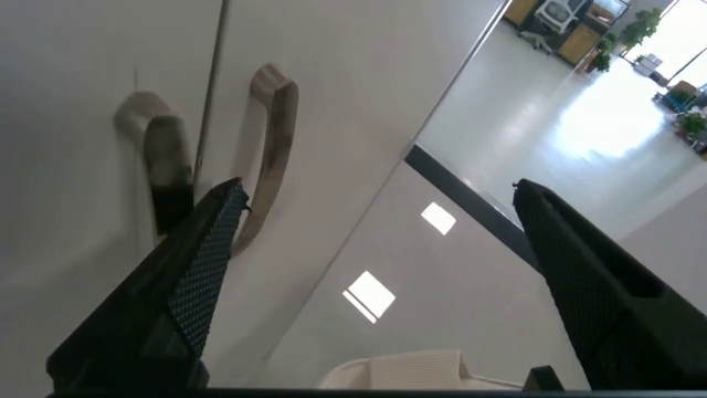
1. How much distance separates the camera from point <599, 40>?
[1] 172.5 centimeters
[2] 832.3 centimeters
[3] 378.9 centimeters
3
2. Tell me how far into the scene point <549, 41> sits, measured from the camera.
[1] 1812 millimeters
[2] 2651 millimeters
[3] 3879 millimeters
3
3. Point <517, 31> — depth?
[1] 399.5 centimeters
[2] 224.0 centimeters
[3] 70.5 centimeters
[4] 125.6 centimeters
1
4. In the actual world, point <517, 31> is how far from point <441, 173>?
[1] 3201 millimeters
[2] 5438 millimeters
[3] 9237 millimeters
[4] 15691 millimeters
1
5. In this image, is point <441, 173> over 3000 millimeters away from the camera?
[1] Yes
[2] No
2
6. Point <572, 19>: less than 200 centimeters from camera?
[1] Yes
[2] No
2
